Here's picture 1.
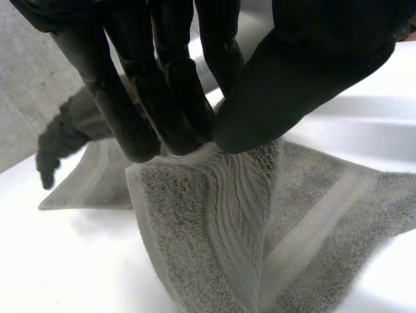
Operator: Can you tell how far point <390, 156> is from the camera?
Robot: 34.8 centimeters
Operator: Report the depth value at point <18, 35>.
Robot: 65.0 centimeters
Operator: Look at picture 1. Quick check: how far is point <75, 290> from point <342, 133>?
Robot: 42.9 centimeters
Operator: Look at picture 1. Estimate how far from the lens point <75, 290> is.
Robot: 30.1 centimeters
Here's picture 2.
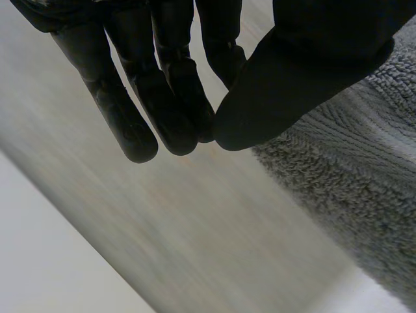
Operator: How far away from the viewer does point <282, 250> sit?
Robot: 54.2 centimeters
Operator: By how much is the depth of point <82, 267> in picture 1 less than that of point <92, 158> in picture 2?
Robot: 20.8 centimeters
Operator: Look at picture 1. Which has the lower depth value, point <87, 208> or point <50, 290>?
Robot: point <50, 290>
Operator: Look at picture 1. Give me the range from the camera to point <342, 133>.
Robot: 39.9 centimeters
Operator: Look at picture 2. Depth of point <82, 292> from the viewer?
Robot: 52.2 centimeters
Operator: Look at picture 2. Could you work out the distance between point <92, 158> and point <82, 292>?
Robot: 27.8 centimeters
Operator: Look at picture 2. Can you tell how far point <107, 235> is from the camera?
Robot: 53.4 centimeters
